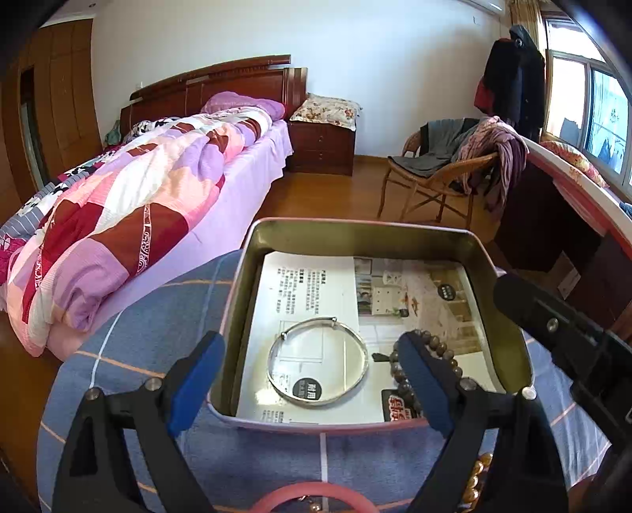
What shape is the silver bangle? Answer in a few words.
A round, thin ring
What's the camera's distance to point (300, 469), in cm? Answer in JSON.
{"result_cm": 10.7}
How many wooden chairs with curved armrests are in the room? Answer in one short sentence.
There is one wooden chair.
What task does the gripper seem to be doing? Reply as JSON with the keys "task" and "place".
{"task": "handling jewelry at a tray", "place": "bedroom"}
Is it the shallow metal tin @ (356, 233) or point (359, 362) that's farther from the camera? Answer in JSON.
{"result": "shallow metal tin @ (356, 233)"}
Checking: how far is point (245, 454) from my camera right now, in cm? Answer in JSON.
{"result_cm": 11.3}
